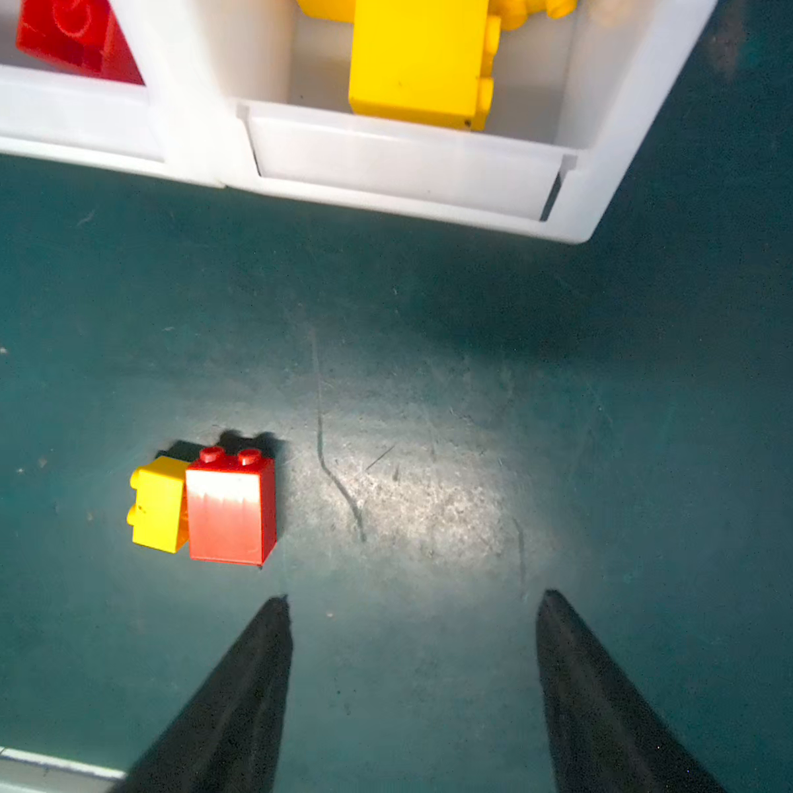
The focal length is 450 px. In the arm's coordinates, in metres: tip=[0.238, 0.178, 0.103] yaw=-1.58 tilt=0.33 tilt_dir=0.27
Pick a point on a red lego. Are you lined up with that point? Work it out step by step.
Red lego: pixel (231, 507)
Spot straight below the gripper: (418, 464)
Error right in the image: about -0.076 m
Error up in the image: about -0.015 m
Image right, in the arm's axes = (cos(yaw), sin(yaw)) = (cos(-1.58), sin(-1.58)) = (-0.009, -1.000)
Image up, in the arm's axes = (-sin(yaw), cos(yaw)) = (1.000, -0.009)
Move = error right * image right + error up * image up = -0.076 * (-0.009, -1.000) + (-0.015) * (1.000, -0.009) = (-0.014, 0.076) m
Goal = tip + move = (0.238, 0.178) + (-0.014, 0.076) = (0.224, 0.254) m
Distance to move = sqrt((-0.014)^2 + 0.076^2) = 0.077 m
Lined up (within 0.02 m)? 0.077 >= 0.02, so no
